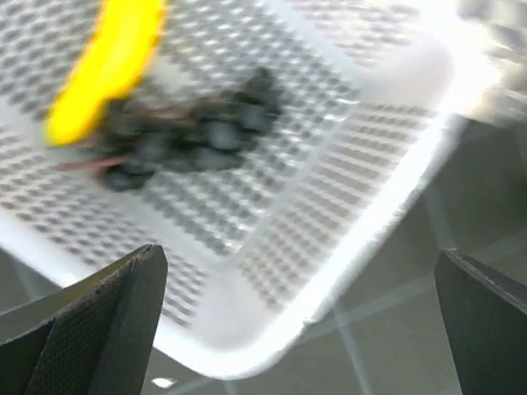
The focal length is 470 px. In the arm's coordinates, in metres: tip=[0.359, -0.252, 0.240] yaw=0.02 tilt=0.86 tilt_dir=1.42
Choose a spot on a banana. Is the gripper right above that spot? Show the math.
Banana: pixel (113, 62)
Going straight down, the gripper lands at: (249, 217)
Offset right in the image ≈ -0.092 m
Offset up in the image ≈ 0.106 m
Image right, in the arm's axes = (cos(yaw), sin(yaw)) = (cos(0.02), sin(0.02)) = (1.000, 0.020)
Image up, in the arm's axes = (-sin(yaw), cos(yaw)) = (-0.020, 1.000)
Move = offset right × image right + offset up × image up = -0.092 × (1.000, 0.020) + 0.106 × (-0.020, 1.000) = (-0.094, 0.104) m
New position = tip + move = (0.359, -0.252) + (-0.094, 0.104) = (0.265, -0.148) m
Distance to move = √((-0.094)² + 0.104²) = 0.140 m
Lined up (within 0.02 m)? 0.140 ≥ 0.02, so no
